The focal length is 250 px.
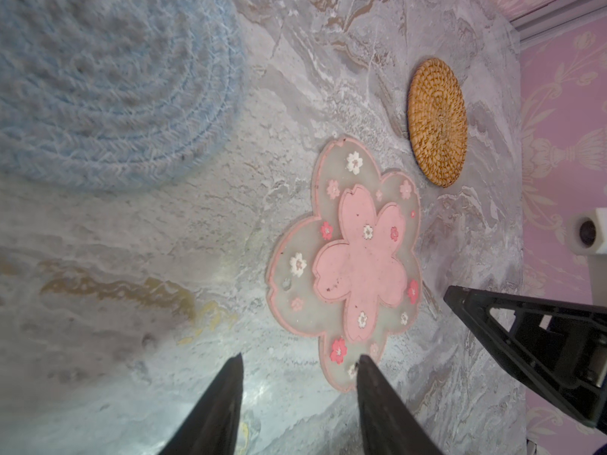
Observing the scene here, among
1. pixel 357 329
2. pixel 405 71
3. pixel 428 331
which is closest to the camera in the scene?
pixel 357 329

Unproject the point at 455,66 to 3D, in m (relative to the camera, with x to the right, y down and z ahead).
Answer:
(0.158, -0.157, 0.264)

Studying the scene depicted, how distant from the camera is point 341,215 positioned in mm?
166

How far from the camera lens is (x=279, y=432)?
0.141 m

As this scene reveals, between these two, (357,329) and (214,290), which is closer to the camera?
(214,290)

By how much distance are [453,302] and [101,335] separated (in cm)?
25.4

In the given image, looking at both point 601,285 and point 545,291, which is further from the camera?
point 545,291

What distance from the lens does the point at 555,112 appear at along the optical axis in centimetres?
43.0

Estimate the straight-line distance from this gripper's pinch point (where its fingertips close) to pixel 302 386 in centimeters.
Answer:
6.6

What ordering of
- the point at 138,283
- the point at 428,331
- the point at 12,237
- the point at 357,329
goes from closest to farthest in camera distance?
the point at 12,237
the point at 138,283
the point at 357,329
the point at 428,331

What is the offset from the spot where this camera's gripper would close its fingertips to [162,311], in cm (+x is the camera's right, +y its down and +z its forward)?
(-5.6, -1.7, 0.9)

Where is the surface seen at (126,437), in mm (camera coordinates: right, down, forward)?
(-68, 75, 98)

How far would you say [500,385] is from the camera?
0.377m

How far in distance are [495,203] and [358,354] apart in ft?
0.979

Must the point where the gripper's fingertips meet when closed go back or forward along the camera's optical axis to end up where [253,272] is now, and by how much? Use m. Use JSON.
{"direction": "forward", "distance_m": 0.034}

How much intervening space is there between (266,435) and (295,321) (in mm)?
56

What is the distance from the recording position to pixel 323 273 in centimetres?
15.7

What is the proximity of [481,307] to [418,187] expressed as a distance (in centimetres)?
9.9

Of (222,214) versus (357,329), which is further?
(357,329)

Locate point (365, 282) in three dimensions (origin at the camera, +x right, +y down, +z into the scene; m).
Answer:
(0.043, 0.036, 0.182)

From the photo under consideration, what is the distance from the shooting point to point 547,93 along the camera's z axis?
433 millimetres

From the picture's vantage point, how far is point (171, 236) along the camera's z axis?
0.346ft

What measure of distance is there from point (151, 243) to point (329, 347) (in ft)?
0.385

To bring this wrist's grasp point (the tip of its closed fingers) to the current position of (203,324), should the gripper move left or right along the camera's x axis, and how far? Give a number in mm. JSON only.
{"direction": "left", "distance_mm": 43}

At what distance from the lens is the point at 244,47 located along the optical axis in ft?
0.402

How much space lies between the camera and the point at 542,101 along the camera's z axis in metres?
0.439

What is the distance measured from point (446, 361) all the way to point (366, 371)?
23.6cm
